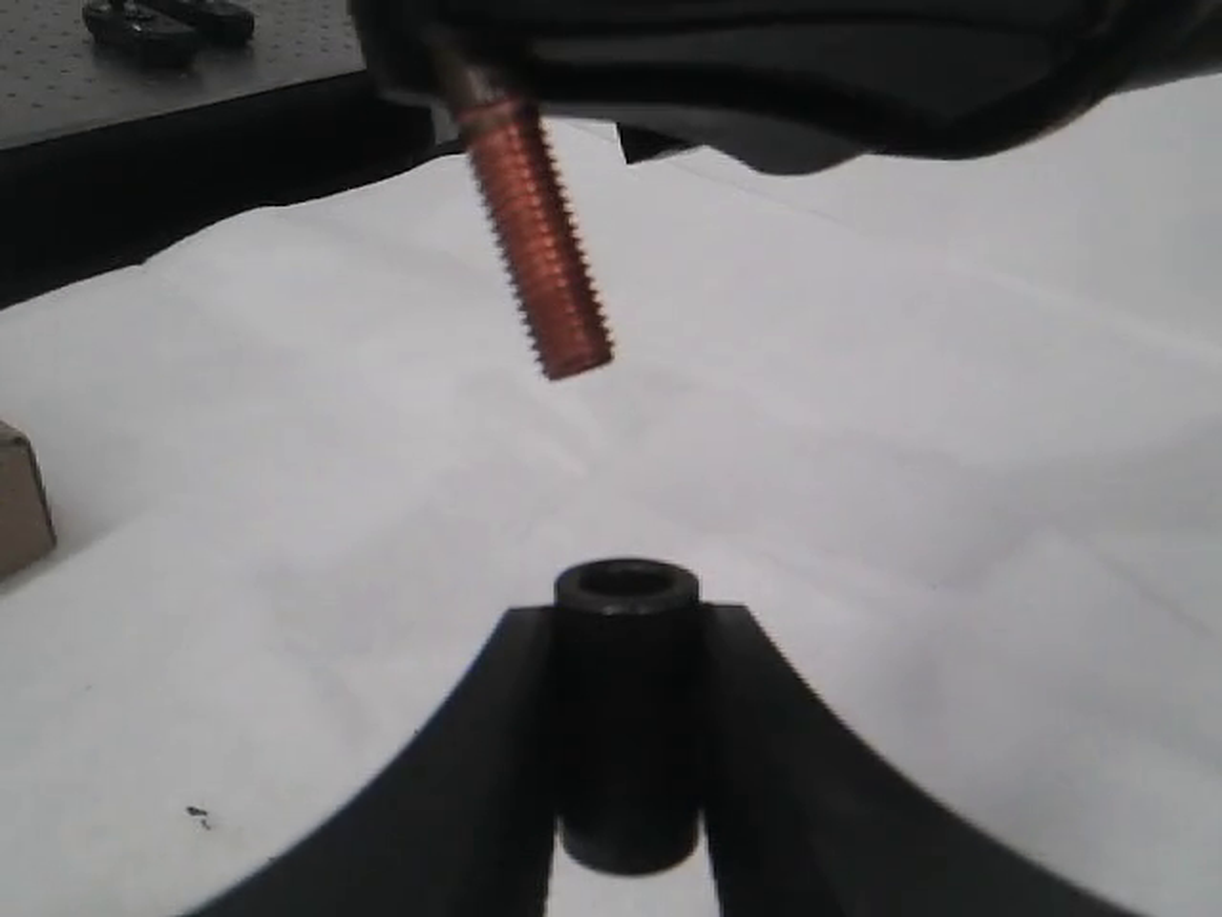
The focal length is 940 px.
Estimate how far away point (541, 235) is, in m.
0.09
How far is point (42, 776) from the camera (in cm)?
27.5
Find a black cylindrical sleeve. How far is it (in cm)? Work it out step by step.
Location: (625, 721)
Opposite edges: (626, 558), (626, 875)
Size in the image = 875 - 558 = 317 px
True size ~ 3.6 cm
Depth = focal length * true size / size in the image = 940 * 3.6 / 317 = 10.7 cm
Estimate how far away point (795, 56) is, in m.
0.10
